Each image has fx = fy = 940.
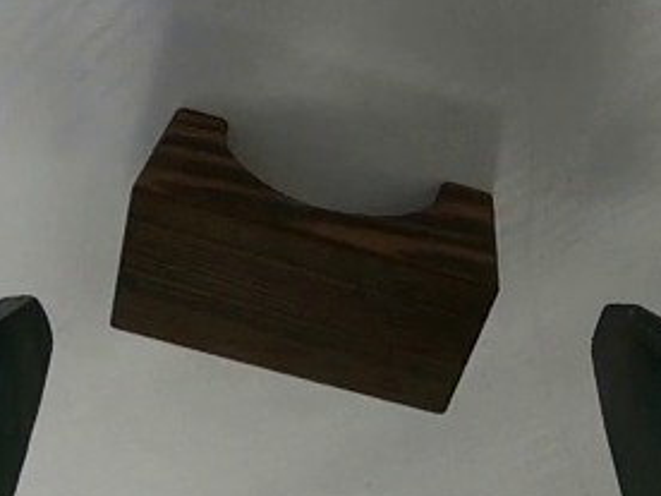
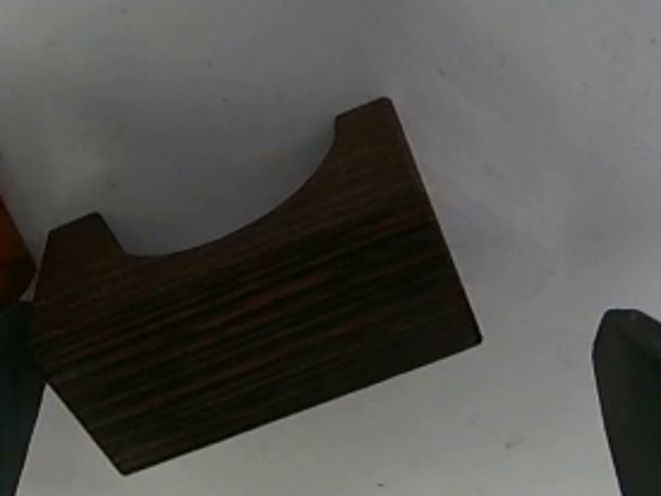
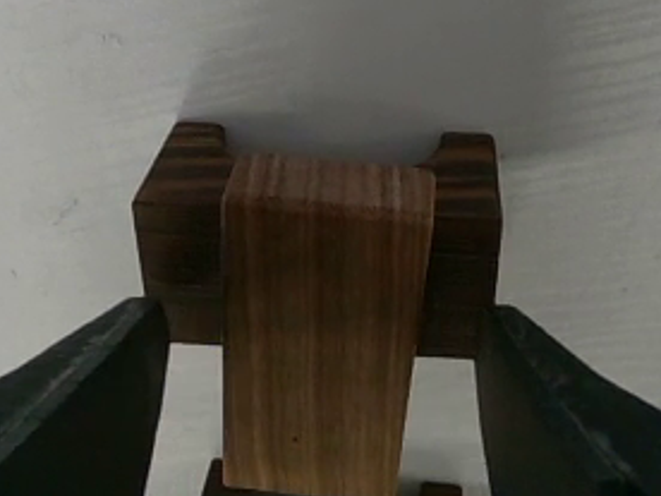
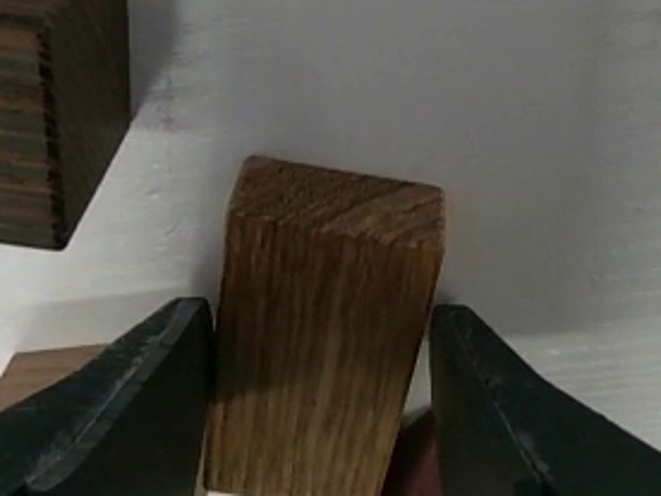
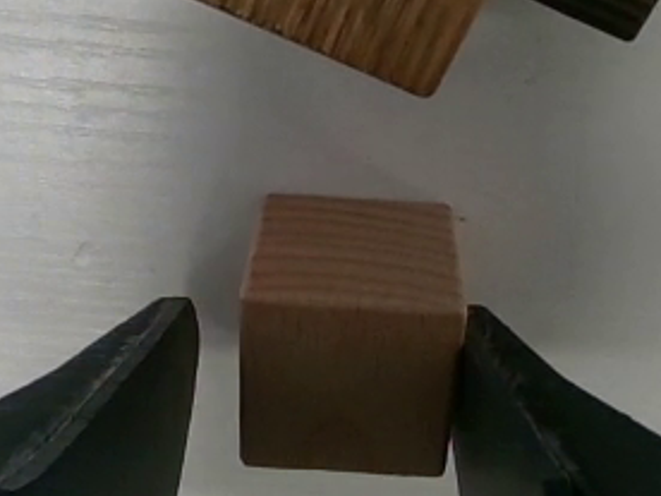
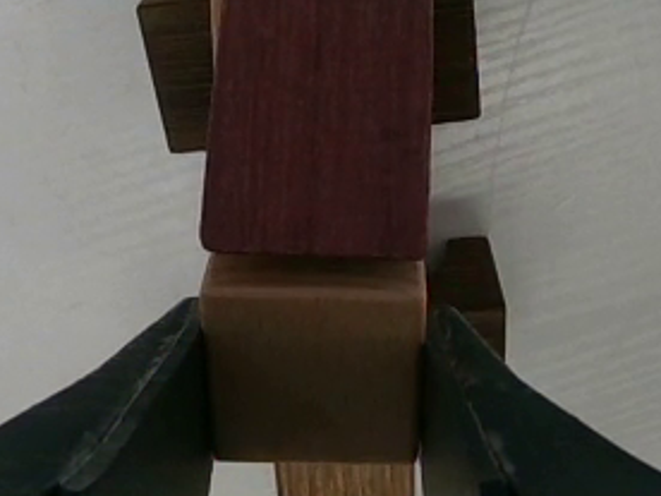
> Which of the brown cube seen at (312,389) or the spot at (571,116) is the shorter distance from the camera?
the brown cube seen at (312,389)
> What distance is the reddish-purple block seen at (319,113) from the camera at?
4.9 inches
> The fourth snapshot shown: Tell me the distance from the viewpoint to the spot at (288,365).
5.5 inches
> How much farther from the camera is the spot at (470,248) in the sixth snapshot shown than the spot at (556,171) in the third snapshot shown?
1.7 inches
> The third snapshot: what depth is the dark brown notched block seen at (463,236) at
5.8 inches
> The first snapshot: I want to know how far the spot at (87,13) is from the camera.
6.3 inches
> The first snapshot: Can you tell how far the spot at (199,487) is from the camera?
8.8 inches
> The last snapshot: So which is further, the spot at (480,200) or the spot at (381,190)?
the spot at (480,200)
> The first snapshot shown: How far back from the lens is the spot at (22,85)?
6.7 inches
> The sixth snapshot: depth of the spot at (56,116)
8.2 inches
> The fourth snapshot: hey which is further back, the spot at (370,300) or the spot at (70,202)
the spot at (370,300)
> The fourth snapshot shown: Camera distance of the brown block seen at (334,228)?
5.0 inches
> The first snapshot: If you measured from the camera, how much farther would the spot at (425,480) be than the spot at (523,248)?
1.5 inches
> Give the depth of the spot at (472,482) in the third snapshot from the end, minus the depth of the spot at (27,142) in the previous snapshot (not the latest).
-1.8 inches
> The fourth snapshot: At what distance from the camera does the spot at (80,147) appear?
4.3 inches
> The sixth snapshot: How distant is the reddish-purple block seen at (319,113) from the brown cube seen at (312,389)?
1.5 inches
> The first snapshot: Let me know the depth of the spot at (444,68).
6.2 inches
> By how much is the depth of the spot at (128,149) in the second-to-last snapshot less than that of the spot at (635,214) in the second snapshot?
0.9 inches
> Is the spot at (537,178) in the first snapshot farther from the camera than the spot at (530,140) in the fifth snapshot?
yes
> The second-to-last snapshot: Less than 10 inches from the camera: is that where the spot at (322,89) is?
yes
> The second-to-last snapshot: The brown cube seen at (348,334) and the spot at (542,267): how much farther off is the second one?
1.1 inches
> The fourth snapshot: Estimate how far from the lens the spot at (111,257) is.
5.9 inches
